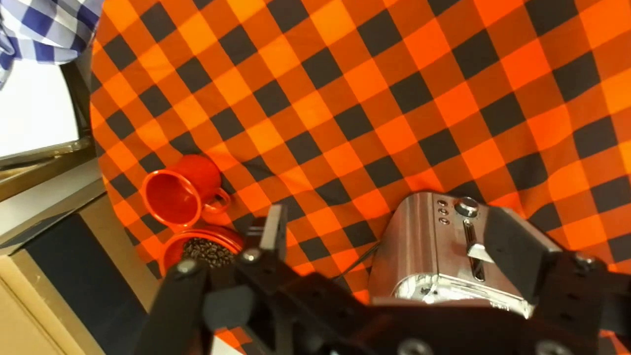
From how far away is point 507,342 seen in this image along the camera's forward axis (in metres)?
0.084

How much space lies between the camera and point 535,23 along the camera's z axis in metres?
0.398

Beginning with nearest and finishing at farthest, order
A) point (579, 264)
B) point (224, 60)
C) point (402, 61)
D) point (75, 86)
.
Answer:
point (579, 264), point (402, 61), point (224, 60), point (75, 86)

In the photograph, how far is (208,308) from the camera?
10.8 cm

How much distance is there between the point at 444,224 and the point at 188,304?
1.275ft

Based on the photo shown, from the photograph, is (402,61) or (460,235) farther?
(402,61)

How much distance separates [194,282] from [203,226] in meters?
0.557

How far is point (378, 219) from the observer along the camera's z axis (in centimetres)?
54.9

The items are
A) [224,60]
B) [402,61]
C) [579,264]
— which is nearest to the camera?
[579,264]

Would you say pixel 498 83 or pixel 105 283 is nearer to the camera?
pixel 498 83

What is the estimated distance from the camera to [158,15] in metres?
0.499

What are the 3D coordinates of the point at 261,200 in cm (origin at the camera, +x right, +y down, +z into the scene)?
(-9.0, 3.6, 58.6)

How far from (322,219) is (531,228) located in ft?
1.472

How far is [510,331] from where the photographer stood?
0.285ft

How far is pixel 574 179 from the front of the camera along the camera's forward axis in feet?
1.512

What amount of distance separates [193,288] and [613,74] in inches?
19.47

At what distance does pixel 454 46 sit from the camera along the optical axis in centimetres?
42.6

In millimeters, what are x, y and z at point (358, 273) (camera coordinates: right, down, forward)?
(69, 159, 602)

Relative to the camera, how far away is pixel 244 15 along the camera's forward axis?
1.544 ft

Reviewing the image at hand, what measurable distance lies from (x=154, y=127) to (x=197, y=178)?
0.130 m

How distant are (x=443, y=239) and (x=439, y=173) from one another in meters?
0.120

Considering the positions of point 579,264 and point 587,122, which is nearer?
point 579,264

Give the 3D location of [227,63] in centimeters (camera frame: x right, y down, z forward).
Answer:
(-12.5, -16.0, 50.4)
